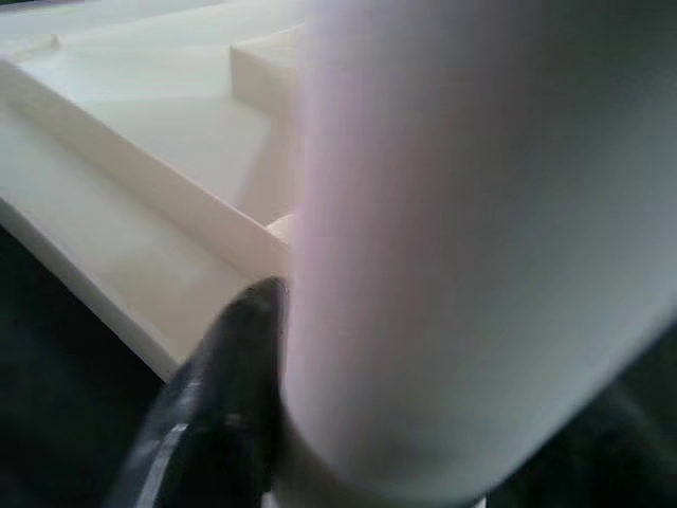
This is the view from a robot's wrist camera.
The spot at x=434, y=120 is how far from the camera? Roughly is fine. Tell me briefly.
That's 5cm.

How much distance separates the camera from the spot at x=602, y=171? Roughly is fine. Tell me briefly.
5cm.

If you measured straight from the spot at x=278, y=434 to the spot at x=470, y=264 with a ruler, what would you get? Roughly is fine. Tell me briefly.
Best guess: 4cm.

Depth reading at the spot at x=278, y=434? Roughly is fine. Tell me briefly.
It's 6cm away.

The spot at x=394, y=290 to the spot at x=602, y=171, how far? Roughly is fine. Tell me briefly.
Just about 3cm.

